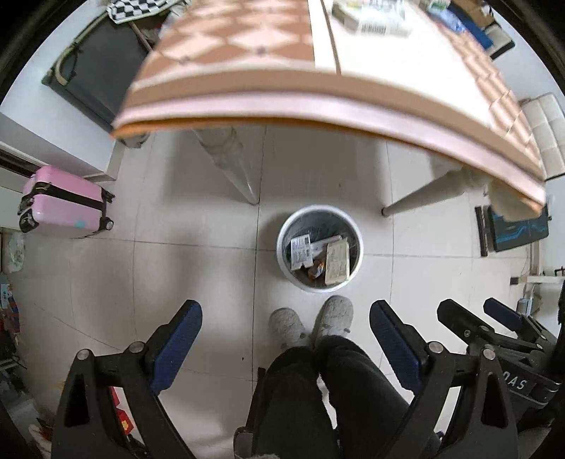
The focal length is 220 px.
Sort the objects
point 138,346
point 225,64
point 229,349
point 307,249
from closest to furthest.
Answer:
point 138,346, point 225,64, point 307,249, point 229,349

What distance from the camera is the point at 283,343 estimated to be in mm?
751

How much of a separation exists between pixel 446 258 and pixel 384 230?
399mm

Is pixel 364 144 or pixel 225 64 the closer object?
pixel 225 64

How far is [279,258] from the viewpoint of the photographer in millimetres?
594

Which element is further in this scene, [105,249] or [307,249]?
[105,249]

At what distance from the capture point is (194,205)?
84.4cm

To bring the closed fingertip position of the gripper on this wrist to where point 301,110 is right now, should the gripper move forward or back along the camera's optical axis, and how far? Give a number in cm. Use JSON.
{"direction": "forward", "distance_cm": 2.3}

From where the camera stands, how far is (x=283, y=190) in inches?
33.83

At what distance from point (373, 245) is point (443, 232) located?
16.58 inches

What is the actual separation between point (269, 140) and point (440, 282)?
3.430 ft

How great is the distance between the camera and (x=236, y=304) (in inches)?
32.16

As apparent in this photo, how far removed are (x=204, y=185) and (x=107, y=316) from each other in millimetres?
847

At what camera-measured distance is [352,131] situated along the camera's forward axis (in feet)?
0.582

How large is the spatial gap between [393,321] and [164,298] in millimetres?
941

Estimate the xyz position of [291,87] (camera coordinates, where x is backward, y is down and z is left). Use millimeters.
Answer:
(-147, -126, -5)

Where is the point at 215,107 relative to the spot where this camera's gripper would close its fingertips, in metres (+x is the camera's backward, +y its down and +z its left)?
(-0.020, -0.147, 0.059)

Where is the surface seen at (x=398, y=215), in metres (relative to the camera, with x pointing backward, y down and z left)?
(-0.864, -0.113, -0.500)

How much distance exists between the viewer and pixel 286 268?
587mm

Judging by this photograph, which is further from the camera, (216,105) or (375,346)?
(375,346)

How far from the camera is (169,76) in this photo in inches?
5.69

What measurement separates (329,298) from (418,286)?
0.429m

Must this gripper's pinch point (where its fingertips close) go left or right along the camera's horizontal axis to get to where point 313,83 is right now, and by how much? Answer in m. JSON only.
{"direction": "right", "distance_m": 0.023}

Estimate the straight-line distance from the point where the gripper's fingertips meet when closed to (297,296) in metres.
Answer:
0.720

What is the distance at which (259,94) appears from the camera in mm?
148

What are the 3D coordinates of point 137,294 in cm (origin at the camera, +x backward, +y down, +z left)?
(-80.2, 24.4, 67.7)

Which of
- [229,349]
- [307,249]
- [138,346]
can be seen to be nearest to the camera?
[138,346]
